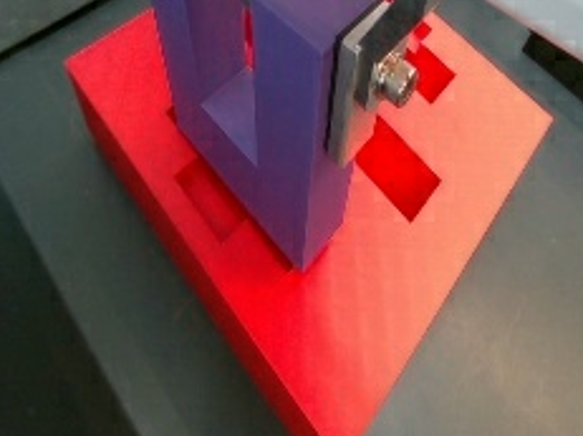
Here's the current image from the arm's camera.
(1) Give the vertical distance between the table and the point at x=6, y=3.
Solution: Its height is 0.8 in.
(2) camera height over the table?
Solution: It's 9.3 in up.
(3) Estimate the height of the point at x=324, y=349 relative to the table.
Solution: Its height is 2.1 in.
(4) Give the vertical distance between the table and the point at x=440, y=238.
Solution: It's 2.1 in up.
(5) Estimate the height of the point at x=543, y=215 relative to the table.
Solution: It's 0.0 in up.
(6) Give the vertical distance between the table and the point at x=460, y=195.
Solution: Its height is 2.1 in.
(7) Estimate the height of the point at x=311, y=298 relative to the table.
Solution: It's 2.1 in up.
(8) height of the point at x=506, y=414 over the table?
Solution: It's 0.0 in up.
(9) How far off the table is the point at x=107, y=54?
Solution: It's 2.1 in up.
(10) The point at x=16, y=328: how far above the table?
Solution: Its height is 2.0 in.
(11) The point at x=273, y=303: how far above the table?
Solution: It's 2.0 in up.
